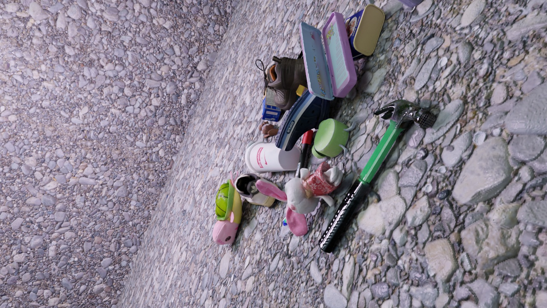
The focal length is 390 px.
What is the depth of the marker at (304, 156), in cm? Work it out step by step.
Edges: (308, 130), (299, 176)
True size across the view ≈ 11.9 cm
Size in pixels = √((308 - 299)² + (176 - 130)²) = 47 px
Distance = focal length · true size / size in pixels = 390 · 11.9 / 47 = 98.7 cm
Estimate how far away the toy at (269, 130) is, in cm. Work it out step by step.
Edges: (258, 128), (278, 128)
True size across the view ≈ 6.4 cm
Size in pixels = 278 - 258 = 20 px
Distance = focal length · true size / size in pixels = 390 · 6.4 / 20 = 124.8 cm
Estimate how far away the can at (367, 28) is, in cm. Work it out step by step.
Edges: (368, 4), (368, 56)
True size across the view ≈ 12.4 cm
Size in pixels = 56 - 4 = 52 px
Distance = focal length · true size / size in pixels = 390 · 12.4 / 52 = 93.0 cm
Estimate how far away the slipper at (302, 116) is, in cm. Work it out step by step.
Edges: (322, 98), (277, 147)
True size across the view ≈ 16.1 cm
Size in pixels = √((322 - 277)² + (147 - 98)²) = 67 px
Distance = focal length · true size / size in pixels = 390 · 16.1 / 67 = 93.7 cm
